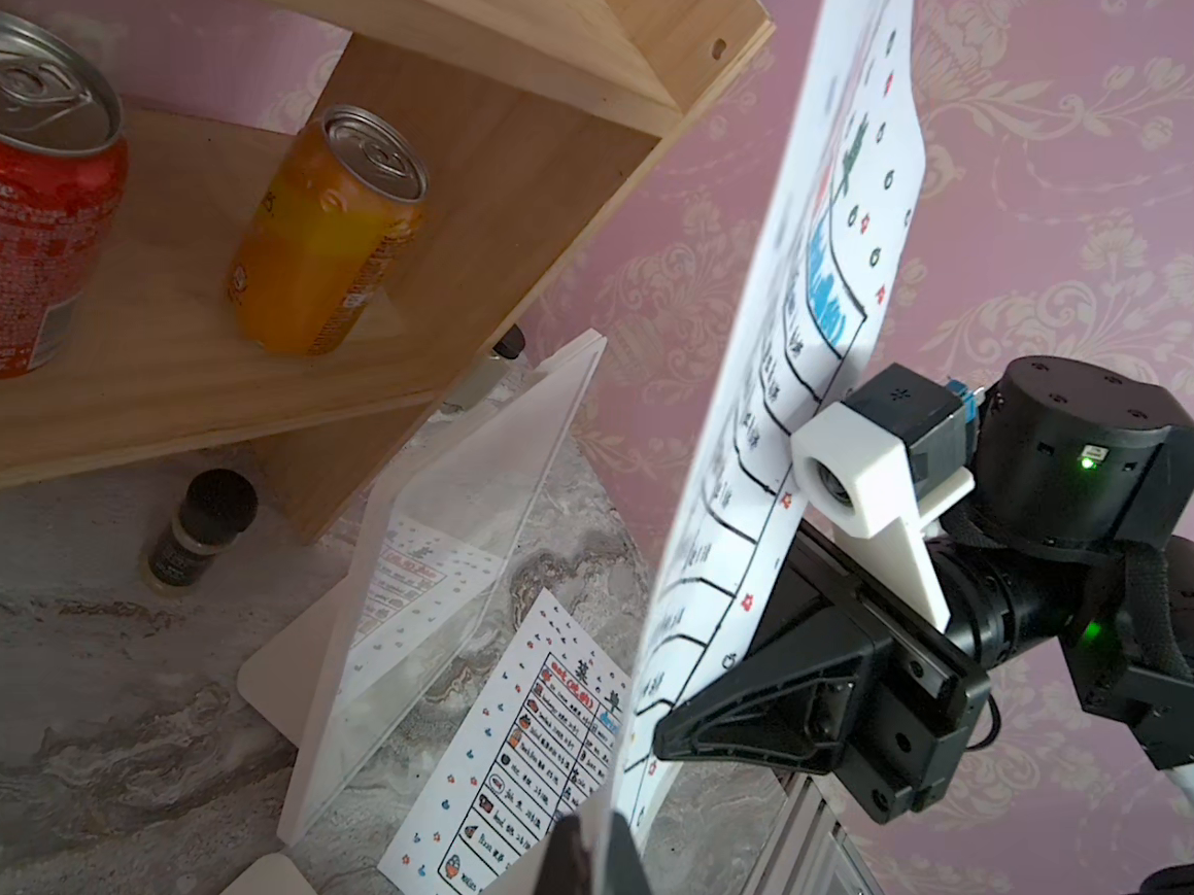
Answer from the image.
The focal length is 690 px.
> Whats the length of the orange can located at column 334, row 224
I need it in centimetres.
Best guess, 12 centimetres.
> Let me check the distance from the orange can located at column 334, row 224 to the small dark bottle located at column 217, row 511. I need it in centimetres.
21 centimetres
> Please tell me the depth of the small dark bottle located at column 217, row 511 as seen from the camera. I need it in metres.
Around 0.43 metres.
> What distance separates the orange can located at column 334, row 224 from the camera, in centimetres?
Estimated at 31 centimetres.
